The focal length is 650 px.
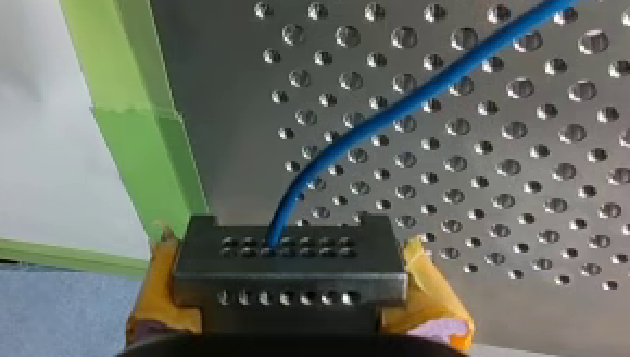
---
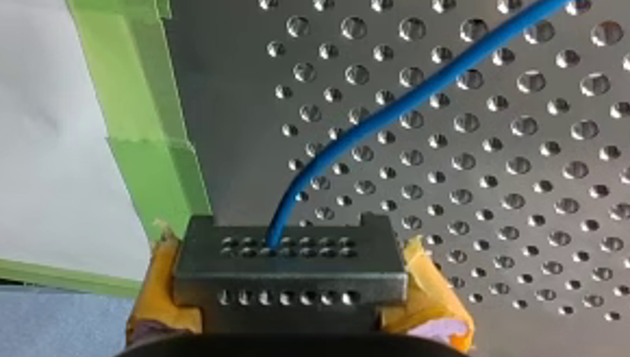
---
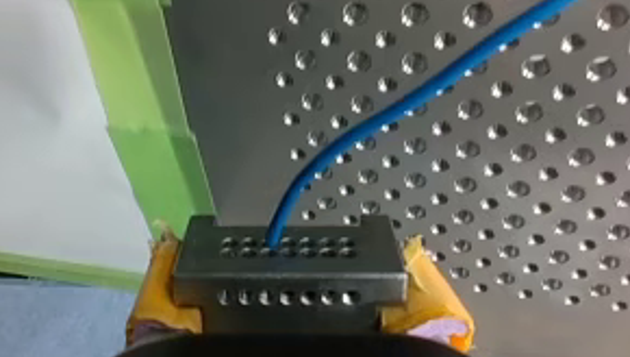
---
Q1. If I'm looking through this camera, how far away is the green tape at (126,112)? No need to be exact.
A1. 29 cm

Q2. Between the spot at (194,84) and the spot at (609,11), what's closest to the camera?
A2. the spot at (609,11)

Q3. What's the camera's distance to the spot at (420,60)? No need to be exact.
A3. 24 cm

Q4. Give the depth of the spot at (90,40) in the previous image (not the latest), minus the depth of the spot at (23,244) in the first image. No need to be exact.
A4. -15 cm

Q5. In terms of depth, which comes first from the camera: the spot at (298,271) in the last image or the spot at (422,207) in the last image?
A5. the spot at (298,271) in the last image

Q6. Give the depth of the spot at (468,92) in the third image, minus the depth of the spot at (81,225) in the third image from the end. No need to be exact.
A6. -14 cm

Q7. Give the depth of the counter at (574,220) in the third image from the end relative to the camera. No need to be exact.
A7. 29 cm

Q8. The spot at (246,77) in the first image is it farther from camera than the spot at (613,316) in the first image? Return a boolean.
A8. false

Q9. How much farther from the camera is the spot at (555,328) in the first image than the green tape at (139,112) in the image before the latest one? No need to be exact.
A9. 6 cm

